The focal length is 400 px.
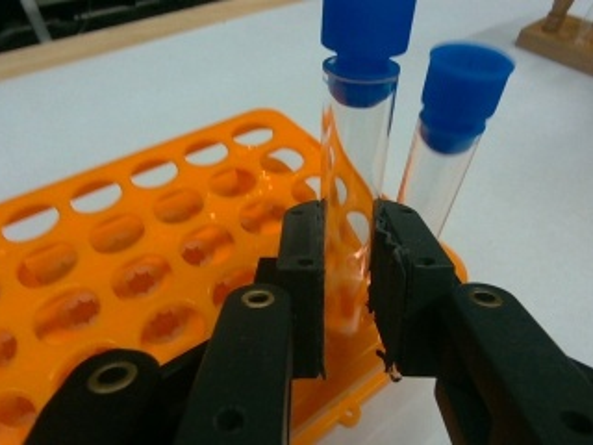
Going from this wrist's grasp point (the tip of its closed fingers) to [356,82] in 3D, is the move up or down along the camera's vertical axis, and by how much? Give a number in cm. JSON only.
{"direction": "up", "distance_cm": 3.0}

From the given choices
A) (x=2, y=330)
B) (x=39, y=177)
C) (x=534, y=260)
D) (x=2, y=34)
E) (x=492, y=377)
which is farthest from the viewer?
(x=2, y=34)

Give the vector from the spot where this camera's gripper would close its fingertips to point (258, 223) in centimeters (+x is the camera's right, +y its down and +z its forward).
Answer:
(-2.7, -0.7, 3.3)

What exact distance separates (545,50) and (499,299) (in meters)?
0.351

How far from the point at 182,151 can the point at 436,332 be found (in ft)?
0.422

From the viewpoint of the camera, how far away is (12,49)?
5.355 ft

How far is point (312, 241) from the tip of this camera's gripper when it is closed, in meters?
0.031

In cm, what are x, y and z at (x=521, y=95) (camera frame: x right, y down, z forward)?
(16.8, -9.5, 29.3)

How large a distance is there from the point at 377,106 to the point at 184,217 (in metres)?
0.098

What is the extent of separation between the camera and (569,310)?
172 millimetres

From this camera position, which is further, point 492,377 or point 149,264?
point 149,264

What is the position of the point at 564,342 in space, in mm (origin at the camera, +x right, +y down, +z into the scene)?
(111, 50, 162)

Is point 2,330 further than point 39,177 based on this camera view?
No

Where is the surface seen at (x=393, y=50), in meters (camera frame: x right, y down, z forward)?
(0.015, -0.026, 0.062)

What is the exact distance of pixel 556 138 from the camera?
0.843 feet

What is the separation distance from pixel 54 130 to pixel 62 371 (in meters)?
0.203

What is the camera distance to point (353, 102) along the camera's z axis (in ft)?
0.217

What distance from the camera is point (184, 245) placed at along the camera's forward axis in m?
0.137

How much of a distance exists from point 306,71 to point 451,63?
0.829 feet

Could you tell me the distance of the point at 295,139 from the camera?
17.5 centimetres

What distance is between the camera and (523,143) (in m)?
0.253

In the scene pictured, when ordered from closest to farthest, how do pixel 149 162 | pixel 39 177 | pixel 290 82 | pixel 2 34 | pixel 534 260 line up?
pixel 149 162 < pixel 534 260 < pixel 39 177 < pixel 290 82 < pixel 2 34

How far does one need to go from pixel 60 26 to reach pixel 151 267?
207.1 cm

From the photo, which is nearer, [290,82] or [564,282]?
[564,282]

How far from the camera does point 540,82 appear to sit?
305 mm

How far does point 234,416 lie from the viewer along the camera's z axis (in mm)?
50

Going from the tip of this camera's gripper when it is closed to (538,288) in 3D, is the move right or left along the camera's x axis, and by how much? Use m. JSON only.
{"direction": "right", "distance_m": 0.098}
